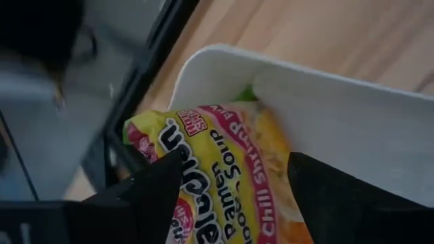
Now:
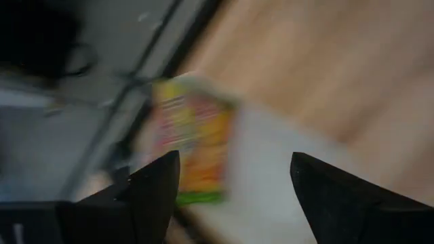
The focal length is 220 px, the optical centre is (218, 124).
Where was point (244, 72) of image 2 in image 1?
[296, 6]
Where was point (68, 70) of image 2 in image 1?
[74, 55]
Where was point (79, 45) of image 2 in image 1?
[83, 28]
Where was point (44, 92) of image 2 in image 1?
[51, 79]
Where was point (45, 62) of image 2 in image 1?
[49, 47]
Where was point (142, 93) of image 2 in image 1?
[136, 54]
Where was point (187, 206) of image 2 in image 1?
hidden
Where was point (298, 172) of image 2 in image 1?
on the gripper
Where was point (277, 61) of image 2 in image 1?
out of view
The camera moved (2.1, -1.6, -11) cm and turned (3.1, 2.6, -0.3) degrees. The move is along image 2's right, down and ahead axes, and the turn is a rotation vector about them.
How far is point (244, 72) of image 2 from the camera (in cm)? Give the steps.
Match in image 1: (296, 6)
Lens distortion: small
Without the rotation = (296, 6) rotated by (-3.1, -2.6, 0.3) degrees = (284, 23)
Shift in y = 23 − 72 = -49 px
Pixels from centre = 23 − 124 = -101 px
Depth = (focal length × move down − pixels from centre × move ahead) ÷ shift = (220 × (-1.6) − (-101) × (-11)) ÷ (-49) = (-352 − 1111) ÷ (-49) = -1463 ÷ (-49) = 29.9 cm
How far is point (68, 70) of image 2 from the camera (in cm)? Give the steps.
Match in image 1: (74, 55)
Lens distortion: small
Without the rotation = (74, 55) rotated by (-3.1, -2.6, 0.3) degrees = (62, 65)
Shift in x = 62 − 68 = -6 px, too small to triangulate
Depth by eye ≈ 203.2 cm
